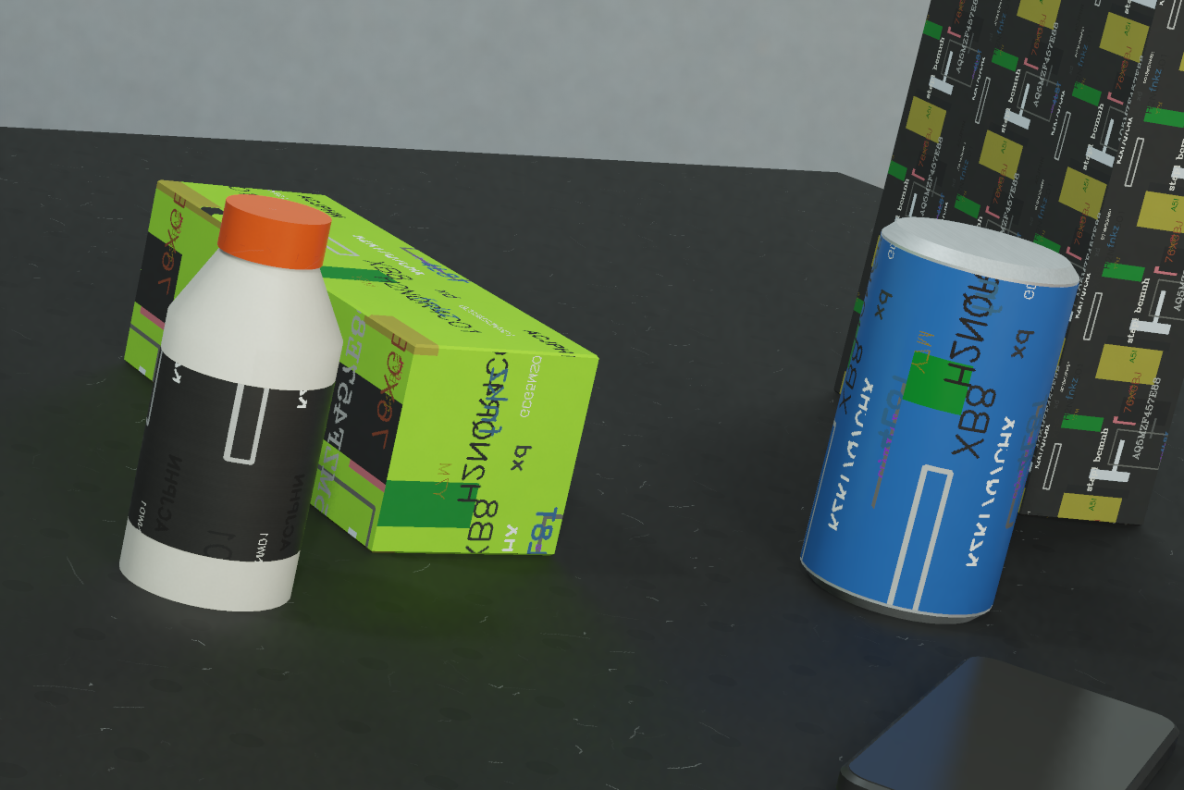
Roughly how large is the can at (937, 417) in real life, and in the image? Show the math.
True span ~ 13.2 cm
Endpoints: (885, 614), (987, 229)
Span in pixels = sqrt((987 - 885)**2 + (614 - 229)**2) = 398 px
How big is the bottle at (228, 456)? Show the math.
True span ~ 11.6 cm
Endpoints: (199, 606), (280, 199)
Span in pixels = sqrt((280 - 199)**2 + (606 - 199)**2) = 415 px
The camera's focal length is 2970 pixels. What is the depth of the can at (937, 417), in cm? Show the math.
Distance from the camera = focal length * true span / span in pixels = 2970 * 13.2 / 398 = 98.5 cm
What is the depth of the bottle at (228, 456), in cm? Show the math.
Distance from the camera = focal length * true span / span in pixels = 2970 * 11.6 / 415 = 83.0 cm
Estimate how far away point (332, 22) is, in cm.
395.0
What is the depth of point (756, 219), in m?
1.619
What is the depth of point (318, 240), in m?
0.823
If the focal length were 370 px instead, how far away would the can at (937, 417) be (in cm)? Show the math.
Distance from the camera = focal length * true span / span in pixels = 370 * 13.2 / 398 = 12.3 cm
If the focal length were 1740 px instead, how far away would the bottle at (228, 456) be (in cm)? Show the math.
Distance from the camera = focal length * true span / span in pixels = 1740 * 11.6 / 415 = 48.6 cm
